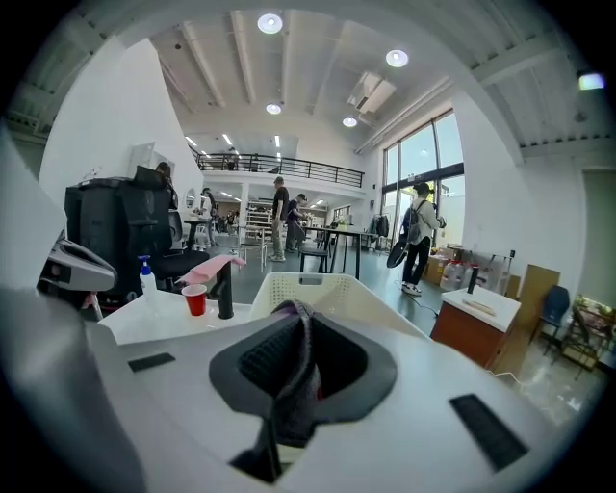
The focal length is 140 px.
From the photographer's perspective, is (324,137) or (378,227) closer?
(378,227)

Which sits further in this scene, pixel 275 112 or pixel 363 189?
pixel 363 189

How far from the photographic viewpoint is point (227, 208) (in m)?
6.06

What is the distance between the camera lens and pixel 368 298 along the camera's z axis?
31.2 cm

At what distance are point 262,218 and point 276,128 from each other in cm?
399.0

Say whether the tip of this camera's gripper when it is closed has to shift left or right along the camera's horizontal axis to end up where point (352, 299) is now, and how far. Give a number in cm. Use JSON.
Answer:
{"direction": "right", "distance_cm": 12.9}

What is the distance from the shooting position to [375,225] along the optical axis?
15.706ft

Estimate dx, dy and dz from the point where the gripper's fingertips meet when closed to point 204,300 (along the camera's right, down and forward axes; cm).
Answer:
(-30.1, 11.6, 25.0)

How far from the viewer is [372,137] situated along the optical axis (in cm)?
458.4

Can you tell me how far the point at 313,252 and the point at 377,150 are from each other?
18.609ft

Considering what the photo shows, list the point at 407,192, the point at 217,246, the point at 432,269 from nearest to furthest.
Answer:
the point at 432,269 < the point at 217,246 < the point at 407,192

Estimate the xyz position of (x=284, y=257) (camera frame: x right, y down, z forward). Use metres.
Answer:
(-0.541, 0.306, 3.134)

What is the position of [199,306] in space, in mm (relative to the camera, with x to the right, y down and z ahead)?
(-315, 182, 339)

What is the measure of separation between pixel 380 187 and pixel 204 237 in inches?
239.43

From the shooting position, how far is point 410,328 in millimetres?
181

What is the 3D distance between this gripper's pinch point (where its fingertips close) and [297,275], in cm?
30.9

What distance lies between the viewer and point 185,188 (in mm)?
2764

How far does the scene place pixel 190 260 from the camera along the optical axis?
915mm

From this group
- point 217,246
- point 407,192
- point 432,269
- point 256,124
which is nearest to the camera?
point 432,269

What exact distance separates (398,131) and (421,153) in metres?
1.16

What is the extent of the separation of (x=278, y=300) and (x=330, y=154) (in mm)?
6802

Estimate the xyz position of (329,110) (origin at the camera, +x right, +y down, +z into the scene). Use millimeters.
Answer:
(829, -5386, 4593)

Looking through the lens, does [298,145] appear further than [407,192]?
Yes

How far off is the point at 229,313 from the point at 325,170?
6.49m

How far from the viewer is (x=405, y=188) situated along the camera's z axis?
4.05 meters

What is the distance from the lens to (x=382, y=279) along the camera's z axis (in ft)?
7.41

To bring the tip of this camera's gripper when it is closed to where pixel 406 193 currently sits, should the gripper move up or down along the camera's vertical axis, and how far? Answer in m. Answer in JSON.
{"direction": "up", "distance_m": 1.745}
